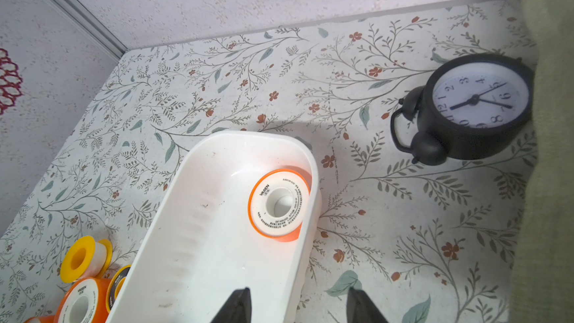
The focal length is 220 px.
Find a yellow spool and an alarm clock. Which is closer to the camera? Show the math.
Yellow spool: pixel (79, 258), depth ≈ 31.8 cm
Alarm clock: pixel (470, 106), depth ≈ 20.7 cm
Depths: 20.7 < 31.8
Closer: alarm clock
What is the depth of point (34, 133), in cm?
51.5
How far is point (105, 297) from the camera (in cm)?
27.4
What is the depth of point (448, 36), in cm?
28.1
